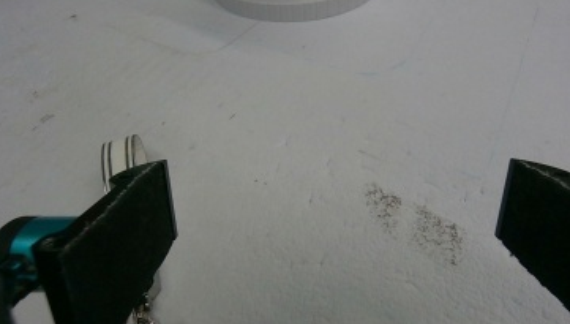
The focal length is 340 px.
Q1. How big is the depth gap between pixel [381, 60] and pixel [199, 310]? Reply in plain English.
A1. by 0.098m

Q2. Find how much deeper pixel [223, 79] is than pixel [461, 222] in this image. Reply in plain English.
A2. 0.085m more distance.

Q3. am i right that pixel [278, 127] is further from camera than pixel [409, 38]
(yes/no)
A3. no

